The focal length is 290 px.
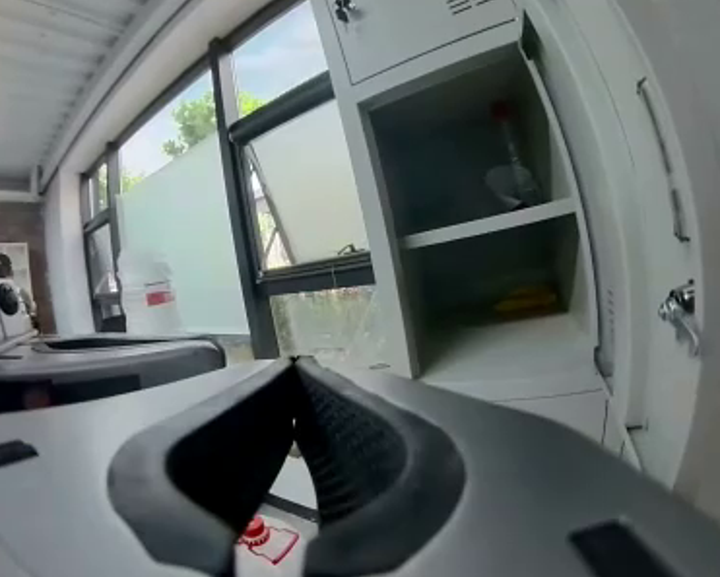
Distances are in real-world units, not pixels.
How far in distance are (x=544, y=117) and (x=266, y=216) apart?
132.4cm

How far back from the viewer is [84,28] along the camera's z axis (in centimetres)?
82.6

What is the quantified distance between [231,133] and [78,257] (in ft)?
8.06

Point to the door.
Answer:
(651, 195)

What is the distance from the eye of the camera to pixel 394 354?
430 millimetres

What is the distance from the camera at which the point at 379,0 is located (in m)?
0.32

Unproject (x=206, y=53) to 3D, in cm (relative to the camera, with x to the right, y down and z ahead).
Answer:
(-93.0, -144.5, 127.2)

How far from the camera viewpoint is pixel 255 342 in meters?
1.45

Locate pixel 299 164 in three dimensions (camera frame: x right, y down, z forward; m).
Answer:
(-0.284, -0.599, 1.310)

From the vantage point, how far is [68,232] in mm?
2062

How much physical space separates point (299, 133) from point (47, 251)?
3455mm

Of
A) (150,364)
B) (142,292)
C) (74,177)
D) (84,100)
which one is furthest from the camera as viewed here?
(74,177)

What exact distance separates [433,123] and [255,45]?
4.584 ft

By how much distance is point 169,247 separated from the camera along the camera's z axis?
1.70 meters

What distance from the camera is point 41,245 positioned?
7.235 ft

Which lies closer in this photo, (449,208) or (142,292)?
(449,208)

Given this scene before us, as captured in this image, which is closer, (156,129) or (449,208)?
(449,208)

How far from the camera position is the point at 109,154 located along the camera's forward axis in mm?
1823
